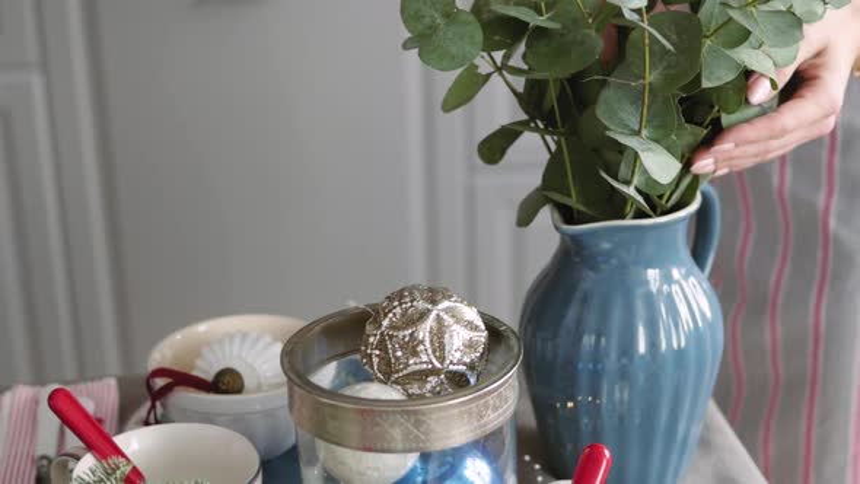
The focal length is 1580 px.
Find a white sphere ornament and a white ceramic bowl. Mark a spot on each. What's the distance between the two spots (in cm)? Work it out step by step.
White sphere ornament: pixel (244, 360), depth ≈ 116.3 cm
White ceramic bowl: pixel (229, 408), depth ≈ 112.0 cm
Gap across the image ≈ 3.1 cm
Depth gap = 116.3 - 112.0 = 4.3 cm
Straight-line distance = √(gap across the image² + depth gap²) = √(3.1² + 4.3²) = 5.3 cm
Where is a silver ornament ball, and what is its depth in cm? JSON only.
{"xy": [424, 341], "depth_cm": 100.7}
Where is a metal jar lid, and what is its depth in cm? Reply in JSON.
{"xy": [395, 414], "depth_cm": 94.3}
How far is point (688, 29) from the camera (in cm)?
99.3
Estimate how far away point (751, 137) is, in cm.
110.4
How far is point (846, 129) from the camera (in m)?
1.476
